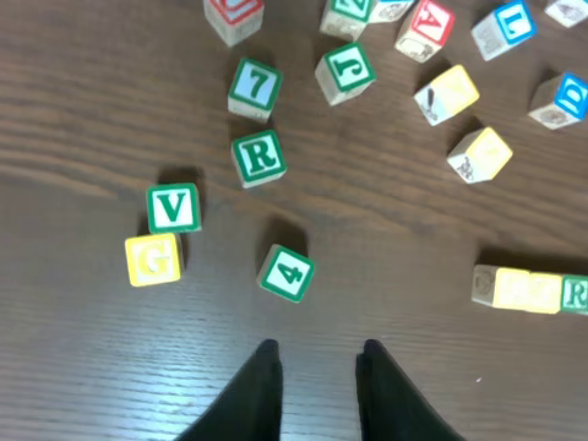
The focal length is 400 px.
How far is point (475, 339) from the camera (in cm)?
33.1
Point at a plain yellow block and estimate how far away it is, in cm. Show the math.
Position in the image: (151, 250)
Endpoints: (127, 263), (178, 256)
Apparent size = √((178 − 127)² + (263 − 256)²) = 51 px
Physical size ≈ 3.1 cm
Depth = focal length × physical size / apparent size = 400 × 3.1 / 51 = 24.3 cm
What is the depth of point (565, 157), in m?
0.354
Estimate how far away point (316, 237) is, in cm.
30.3
